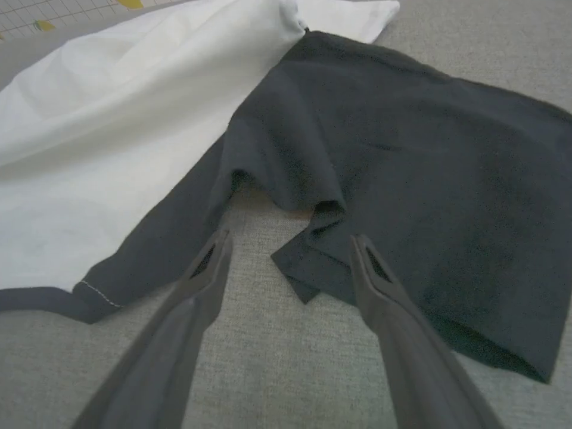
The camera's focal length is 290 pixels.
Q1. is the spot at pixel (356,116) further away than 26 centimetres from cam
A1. No

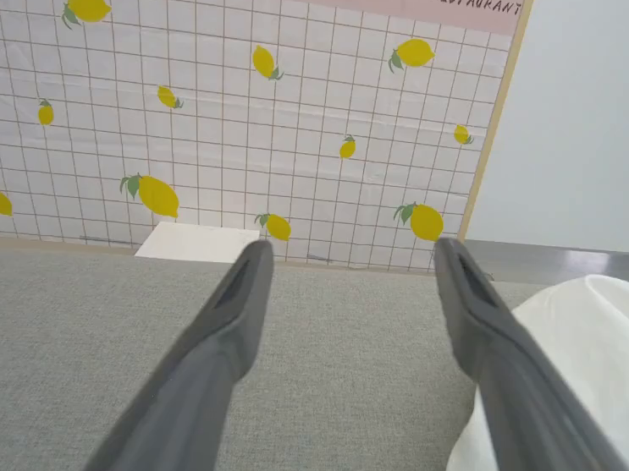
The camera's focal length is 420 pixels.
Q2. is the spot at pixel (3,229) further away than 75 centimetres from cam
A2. Yes

